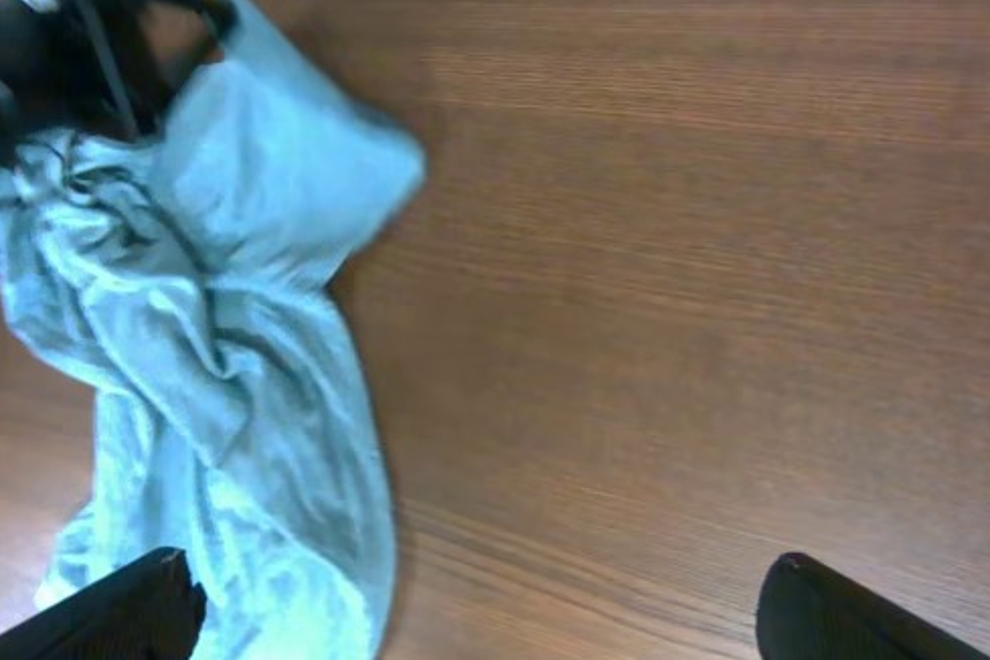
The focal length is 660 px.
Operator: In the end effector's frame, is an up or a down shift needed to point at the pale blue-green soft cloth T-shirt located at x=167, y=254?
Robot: down
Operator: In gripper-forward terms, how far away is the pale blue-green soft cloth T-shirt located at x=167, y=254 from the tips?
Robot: approximately 34.7 cm
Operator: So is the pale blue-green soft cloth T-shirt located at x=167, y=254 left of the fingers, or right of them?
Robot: left
